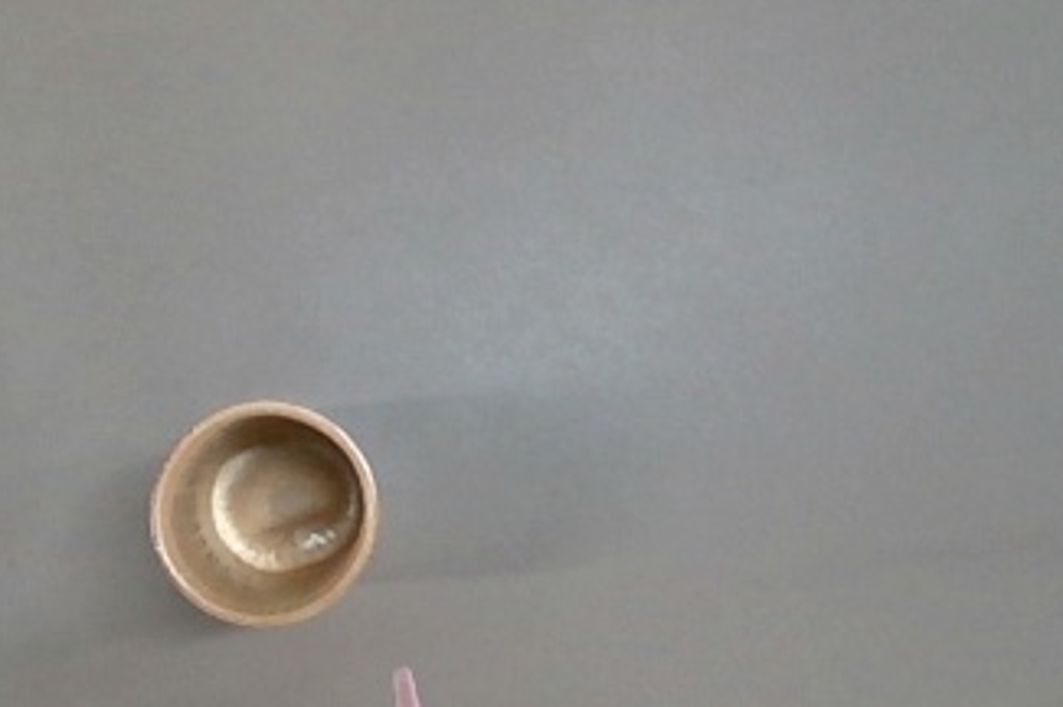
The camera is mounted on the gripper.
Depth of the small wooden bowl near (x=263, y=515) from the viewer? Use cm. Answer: About 56.3 cm
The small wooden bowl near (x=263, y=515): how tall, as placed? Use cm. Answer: About 9.6 cm
